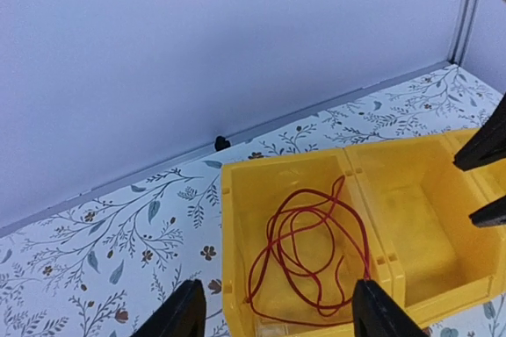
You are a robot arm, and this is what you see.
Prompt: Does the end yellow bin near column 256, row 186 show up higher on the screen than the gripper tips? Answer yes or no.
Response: yes

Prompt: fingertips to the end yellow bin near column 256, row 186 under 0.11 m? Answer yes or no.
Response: no

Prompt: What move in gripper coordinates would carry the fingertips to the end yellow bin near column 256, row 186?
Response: left 0.022 m; down 0.076 m; forward 0.182 m

